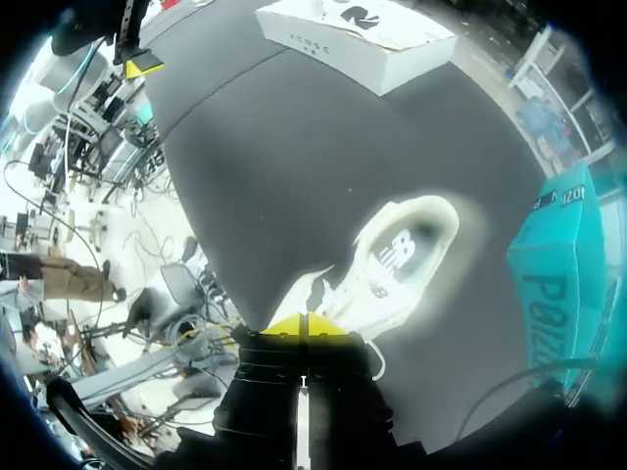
* **estimated depth of the point at <147, 175> (centimeters):** 126.0
* **Euclidean distance the point at <399, 398> to the point at <149, 300> (centimeters):** 109.2
* **the point at <409, 170> depth estimate (centimeters):** 26.7
* **the point at <304, 192>/the point at <149, 300> farther from lens:** point at <149, 300>
* **the point at <200, 164> distance from the point at <304, 192> (centimeters):** 20.0
* **the point at <200, 164> minus the point at <399, 398> depth (centimeters):** 8.6
* **the point at <253, 394> depth (centimeters):** 5.5
